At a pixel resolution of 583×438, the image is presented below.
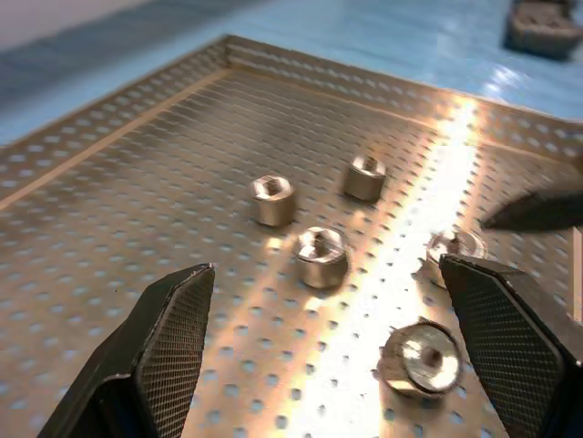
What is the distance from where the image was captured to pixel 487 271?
0.084m

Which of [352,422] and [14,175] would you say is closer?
[352,422]

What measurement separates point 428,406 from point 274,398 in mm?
80

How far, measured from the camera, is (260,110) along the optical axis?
366 mm

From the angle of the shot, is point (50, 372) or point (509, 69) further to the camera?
point (509, 69)

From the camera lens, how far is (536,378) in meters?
0.065

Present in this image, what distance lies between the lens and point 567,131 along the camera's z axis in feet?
1.032

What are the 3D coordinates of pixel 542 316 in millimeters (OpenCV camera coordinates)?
(47, 18, 67)

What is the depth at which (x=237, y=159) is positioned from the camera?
0.313 meters

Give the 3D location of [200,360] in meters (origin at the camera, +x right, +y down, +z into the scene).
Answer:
(-0.023, 0.036, 0.092)

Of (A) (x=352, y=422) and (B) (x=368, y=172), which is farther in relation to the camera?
(B) (x=368, y=172)

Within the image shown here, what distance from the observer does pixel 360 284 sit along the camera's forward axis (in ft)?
0.762

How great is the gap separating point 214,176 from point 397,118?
0.198 meters

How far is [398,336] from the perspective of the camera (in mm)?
199

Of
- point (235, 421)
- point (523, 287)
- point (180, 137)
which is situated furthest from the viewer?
point (180, 137)

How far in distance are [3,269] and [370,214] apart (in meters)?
0.254

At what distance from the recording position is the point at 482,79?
0.424 meters

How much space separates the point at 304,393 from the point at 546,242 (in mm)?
210

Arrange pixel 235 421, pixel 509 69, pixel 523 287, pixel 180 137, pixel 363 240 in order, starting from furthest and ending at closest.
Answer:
pixel 509 69, pixel 180 137, pixel 363 240, pixel 235 421, pixel 523 287

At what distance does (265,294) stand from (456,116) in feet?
0.856

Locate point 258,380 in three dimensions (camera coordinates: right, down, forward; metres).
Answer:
(-0.017, 0.084, 0.188)

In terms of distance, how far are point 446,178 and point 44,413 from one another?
1.037ft

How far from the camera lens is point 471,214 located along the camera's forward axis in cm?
27.9
